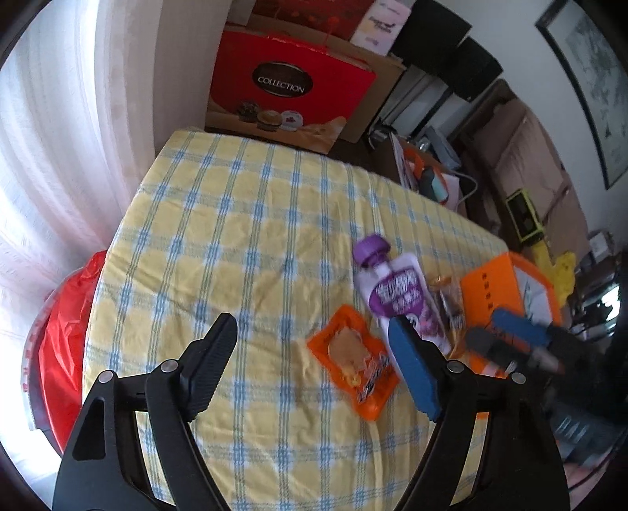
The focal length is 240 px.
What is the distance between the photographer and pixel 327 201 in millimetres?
227

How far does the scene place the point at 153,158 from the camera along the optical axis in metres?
0.202

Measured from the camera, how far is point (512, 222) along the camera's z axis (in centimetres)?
52.0

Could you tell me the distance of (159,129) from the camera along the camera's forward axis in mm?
199

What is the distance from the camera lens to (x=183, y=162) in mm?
192

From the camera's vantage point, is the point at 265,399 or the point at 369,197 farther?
the point at 369,197

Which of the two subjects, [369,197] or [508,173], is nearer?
[369,197]

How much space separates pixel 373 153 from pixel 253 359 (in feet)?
2.284

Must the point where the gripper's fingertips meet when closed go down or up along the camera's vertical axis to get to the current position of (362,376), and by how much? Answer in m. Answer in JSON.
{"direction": "down", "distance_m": 0.052}

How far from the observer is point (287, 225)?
201mm

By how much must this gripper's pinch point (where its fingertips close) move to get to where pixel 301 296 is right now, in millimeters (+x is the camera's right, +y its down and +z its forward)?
(-8, -4, 46)

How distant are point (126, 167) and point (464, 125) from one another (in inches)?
45.45

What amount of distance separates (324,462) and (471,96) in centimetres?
102.7

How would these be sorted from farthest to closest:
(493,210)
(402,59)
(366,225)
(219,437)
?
(493,210)
(402,59)
(366,225)
(219,437)

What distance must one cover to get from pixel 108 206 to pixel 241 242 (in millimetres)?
198

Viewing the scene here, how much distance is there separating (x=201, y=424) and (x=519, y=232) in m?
0.776

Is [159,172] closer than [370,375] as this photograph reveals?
No

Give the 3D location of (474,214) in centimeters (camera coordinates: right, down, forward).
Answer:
(54.2, -13.1, 67.3)

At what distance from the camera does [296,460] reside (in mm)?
118

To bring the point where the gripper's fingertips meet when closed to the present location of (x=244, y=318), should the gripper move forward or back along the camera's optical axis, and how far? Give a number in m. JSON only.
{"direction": "forward", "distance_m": 0.024}

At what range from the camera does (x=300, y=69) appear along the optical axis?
13.84 inches

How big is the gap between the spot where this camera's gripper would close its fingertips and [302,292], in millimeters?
49

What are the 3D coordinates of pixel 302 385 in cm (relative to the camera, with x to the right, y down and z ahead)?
(-0.7, 8.8, 14.6)

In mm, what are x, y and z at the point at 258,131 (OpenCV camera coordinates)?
(-117, -270, 477)

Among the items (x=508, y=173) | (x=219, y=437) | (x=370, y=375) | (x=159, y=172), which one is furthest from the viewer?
(x=508, y=173)

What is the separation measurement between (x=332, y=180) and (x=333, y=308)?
0.132 metres

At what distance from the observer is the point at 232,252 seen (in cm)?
17.2
